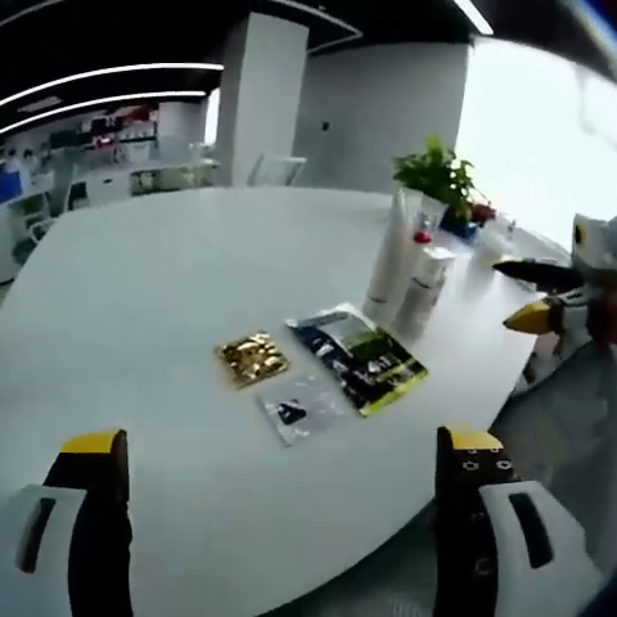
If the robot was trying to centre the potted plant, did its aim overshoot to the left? yes
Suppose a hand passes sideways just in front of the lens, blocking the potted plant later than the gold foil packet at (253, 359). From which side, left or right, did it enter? left
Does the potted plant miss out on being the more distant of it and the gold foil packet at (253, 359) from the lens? no
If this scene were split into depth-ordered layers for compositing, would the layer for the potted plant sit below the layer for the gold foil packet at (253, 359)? yes
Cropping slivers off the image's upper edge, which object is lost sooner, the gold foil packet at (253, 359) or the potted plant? the potted plant
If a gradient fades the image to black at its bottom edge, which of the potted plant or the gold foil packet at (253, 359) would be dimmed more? the gold foil packet
